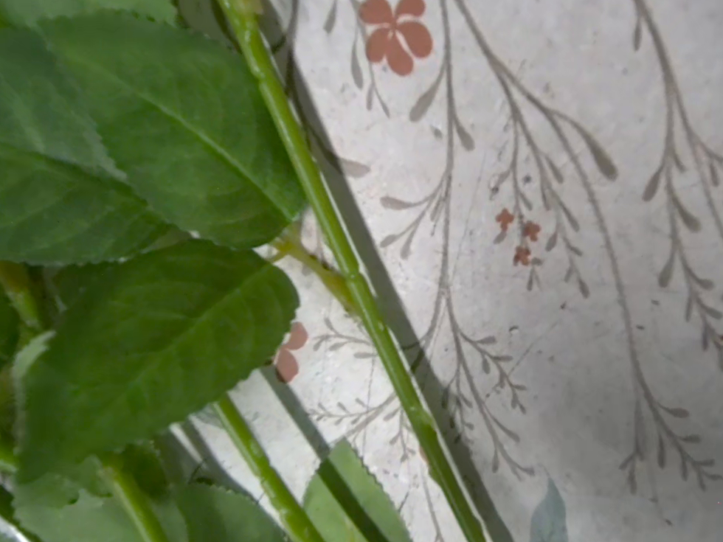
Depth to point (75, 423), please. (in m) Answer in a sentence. Relative to the camera, point (75, 423) sits at a depth of 0.088 m.
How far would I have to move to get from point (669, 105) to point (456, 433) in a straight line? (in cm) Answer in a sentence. The actual distance between point (669, 105) and point (456, 433) is close to 8.5 cm.
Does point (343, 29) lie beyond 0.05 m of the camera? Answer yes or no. yes
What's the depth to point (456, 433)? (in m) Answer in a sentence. The camera sees point (456, 433) at a depth of 0.122 m.
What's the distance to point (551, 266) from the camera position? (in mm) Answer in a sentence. Relative to the camera, point (551, 266) sits at a depth of 106 mm.
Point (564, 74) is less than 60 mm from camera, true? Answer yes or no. no
